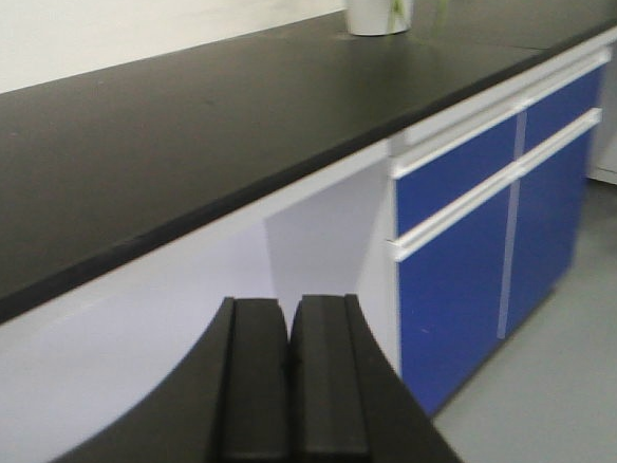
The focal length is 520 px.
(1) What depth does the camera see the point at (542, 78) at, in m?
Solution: 1.024
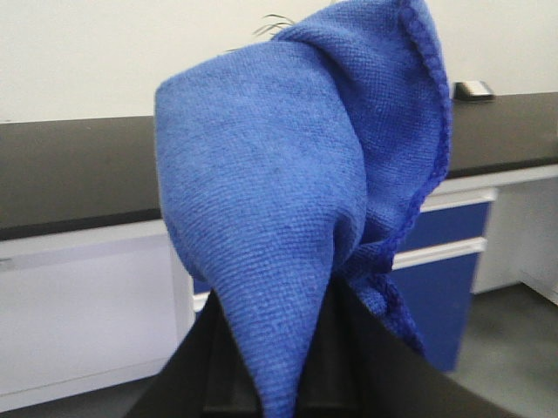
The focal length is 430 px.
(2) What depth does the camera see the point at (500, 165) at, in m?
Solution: 1.067
